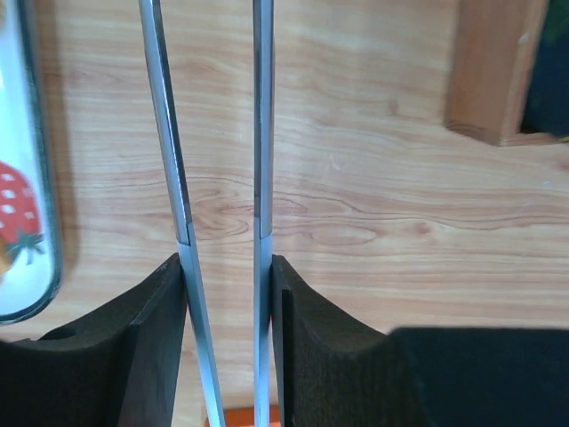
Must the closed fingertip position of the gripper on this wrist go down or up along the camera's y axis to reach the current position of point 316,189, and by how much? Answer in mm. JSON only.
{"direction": "up", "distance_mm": 34}

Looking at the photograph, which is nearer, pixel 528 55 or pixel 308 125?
pixel 528 55

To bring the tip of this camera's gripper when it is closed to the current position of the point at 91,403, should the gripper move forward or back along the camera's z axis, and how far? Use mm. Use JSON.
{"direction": "back", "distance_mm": 93}

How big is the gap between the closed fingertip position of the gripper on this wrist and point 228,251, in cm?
9.6

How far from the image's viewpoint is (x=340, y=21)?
7.94 inches

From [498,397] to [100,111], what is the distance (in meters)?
0.21

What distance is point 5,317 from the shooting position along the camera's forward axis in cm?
21.4

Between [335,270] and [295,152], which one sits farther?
[335,270]

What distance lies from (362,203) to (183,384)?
0.18m

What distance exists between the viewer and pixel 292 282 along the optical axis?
11.2cm

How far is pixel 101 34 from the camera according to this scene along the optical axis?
0.18m

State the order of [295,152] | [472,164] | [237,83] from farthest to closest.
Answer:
[472,164] → [295,152] → [237,83]

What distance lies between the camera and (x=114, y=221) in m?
0.22

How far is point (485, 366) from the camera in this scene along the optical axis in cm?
3.4

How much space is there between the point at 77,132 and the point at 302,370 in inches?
7.40

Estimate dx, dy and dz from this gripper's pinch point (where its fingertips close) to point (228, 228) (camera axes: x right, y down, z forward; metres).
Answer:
(-0.014, -0.010, 0.088)

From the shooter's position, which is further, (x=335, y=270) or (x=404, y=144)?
(x=335, y=270)

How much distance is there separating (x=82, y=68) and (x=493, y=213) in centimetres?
26.4

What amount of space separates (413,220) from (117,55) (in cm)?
20.1

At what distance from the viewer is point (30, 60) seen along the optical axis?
16.8 cm

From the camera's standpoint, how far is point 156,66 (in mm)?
107

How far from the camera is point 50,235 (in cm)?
20.0

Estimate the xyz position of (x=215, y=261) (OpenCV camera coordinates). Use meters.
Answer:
(-0.045, 0.031, 0.243)

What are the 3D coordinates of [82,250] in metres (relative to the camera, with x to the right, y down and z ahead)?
(-0.125, 0.023, 0.224)

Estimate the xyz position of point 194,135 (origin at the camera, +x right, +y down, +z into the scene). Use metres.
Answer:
(-0.051, -0.044, 0.210)

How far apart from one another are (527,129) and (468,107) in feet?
0.10

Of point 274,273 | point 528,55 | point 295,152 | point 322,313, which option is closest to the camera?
point 322,313
